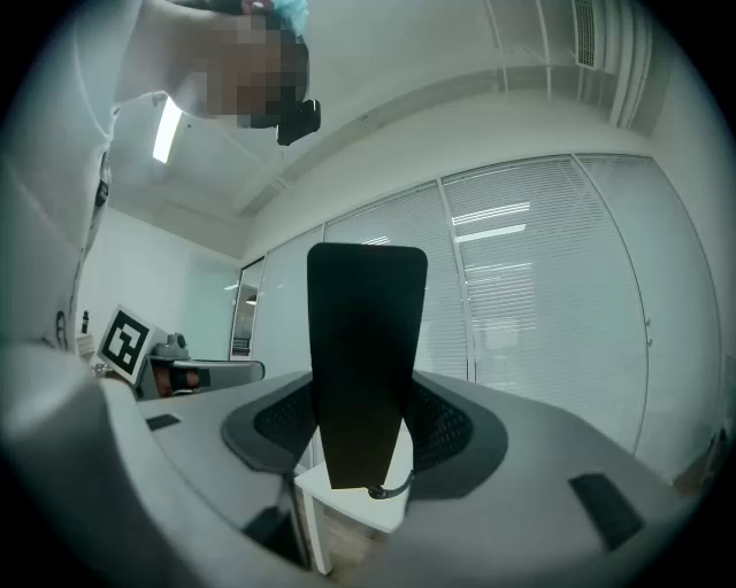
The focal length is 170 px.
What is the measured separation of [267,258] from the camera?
2.054 metres

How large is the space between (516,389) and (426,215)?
1129 millimetres

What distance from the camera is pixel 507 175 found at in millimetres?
821

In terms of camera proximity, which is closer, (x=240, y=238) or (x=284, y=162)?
(x=284, y=162)

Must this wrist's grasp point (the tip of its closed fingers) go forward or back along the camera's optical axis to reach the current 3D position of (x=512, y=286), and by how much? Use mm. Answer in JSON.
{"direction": "forward", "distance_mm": 616}

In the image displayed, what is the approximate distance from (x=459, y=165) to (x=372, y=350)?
1457 millimetres

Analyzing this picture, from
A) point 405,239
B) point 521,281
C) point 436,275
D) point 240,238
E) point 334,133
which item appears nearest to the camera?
point 521,281

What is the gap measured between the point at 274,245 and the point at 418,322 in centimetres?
235.2

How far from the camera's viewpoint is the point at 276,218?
2203 millimetres

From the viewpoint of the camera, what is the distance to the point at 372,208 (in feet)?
4.428

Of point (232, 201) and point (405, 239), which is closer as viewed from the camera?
point (405, 239)

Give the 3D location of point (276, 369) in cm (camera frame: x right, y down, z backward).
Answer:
(-87.1, 74.5, -145.2)

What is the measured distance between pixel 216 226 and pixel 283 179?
5.055ft

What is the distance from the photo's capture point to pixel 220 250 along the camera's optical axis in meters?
2.321

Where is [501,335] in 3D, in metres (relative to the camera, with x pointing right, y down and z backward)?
(0.641, 0.218, -0.702)

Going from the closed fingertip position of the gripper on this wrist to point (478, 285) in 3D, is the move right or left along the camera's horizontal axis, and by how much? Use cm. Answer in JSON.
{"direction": "right", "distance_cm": 58.2}

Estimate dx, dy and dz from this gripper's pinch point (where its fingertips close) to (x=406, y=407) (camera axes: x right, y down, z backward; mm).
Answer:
(28, 12, 21)

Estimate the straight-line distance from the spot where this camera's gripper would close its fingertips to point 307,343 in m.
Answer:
1.362

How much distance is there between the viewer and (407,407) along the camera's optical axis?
0.085m

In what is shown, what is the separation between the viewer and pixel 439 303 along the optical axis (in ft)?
3.007

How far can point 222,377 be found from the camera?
5.54 inches

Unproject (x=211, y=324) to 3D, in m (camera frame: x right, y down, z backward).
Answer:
(-2.379, 0.510, -2.068)

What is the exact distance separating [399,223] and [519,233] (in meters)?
0.760

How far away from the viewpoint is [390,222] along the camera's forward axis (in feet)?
4.021

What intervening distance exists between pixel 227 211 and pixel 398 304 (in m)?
3.702

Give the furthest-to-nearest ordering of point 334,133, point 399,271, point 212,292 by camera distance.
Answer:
1. point 212,292
2. point 334,133
3. point 399,271

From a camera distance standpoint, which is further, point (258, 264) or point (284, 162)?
point (258, 264)
